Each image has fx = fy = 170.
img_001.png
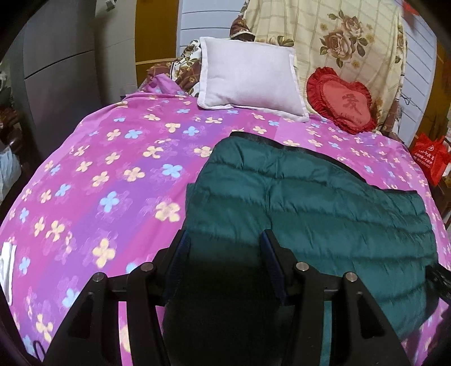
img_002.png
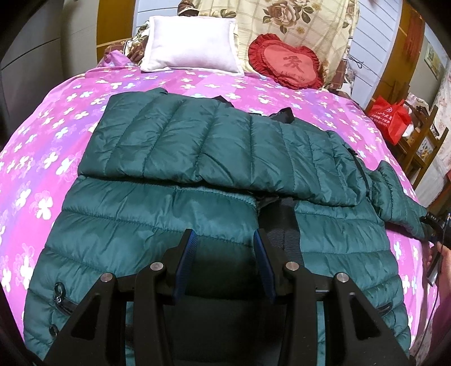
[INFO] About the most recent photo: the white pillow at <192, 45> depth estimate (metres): 0.494
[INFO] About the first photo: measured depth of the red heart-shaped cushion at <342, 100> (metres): 0.623
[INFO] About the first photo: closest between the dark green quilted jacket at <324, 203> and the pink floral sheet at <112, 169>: dark green quilted jacket
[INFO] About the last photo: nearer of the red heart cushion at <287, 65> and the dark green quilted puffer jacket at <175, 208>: dark green quilted puffer jacket
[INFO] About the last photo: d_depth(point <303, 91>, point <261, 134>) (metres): 0.501
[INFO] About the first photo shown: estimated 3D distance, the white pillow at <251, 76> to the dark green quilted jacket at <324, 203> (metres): 0.532
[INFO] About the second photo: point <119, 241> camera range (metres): 0.116
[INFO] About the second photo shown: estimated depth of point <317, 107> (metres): 0.523
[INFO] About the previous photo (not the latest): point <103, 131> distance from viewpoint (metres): 0.360
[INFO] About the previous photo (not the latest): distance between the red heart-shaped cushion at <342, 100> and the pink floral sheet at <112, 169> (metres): 0.948
